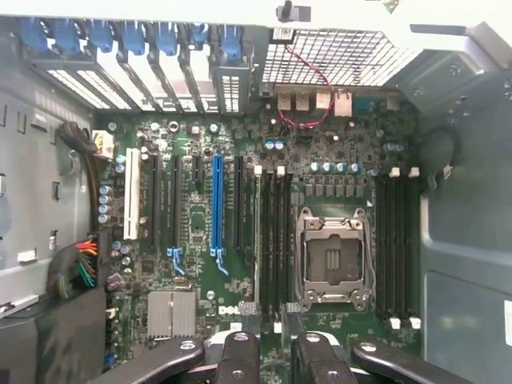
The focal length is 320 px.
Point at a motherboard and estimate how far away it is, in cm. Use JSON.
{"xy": [228, 211], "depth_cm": 31.4}
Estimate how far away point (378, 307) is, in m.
0.31
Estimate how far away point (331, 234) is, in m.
0.31
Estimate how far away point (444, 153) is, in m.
0.29
